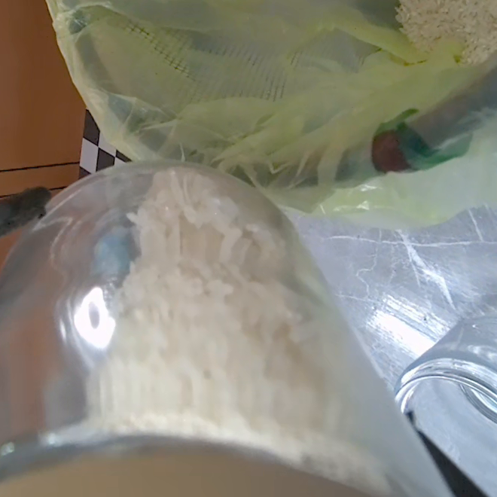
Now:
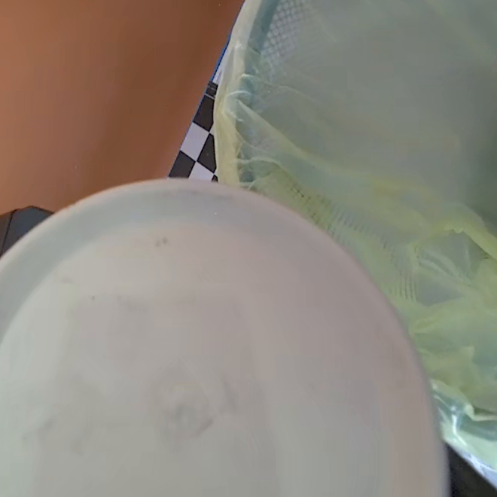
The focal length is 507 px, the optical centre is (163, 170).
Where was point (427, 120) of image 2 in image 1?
out of view
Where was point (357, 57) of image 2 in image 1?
out of view
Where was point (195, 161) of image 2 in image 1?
hidden
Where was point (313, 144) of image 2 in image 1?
out of view
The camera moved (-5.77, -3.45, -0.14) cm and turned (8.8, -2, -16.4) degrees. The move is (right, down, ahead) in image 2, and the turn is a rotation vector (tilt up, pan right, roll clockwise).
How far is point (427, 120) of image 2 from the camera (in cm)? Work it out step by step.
In image 1: out of view, so can't triangulate
Depth ≈ 29.8 cm
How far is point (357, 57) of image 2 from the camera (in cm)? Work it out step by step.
In image 1: out of view, so can't triangulate
Depth ≈ 27.2 cm
